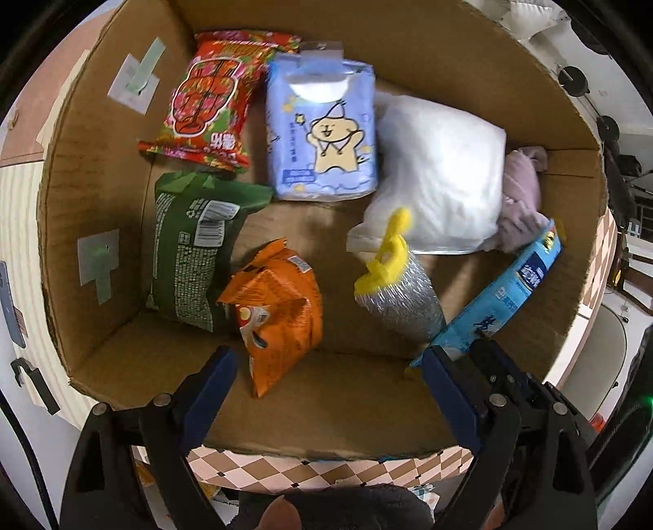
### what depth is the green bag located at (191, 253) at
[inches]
5.1 in

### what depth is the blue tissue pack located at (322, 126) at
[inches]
5.0 in

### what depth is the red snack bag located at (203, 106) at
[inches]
4.5 in

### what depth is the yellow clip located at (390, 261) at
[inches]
5.1 in

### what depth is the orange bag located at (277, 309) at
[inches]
5.5 in

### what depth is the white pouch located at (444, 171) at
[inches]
5.0 in

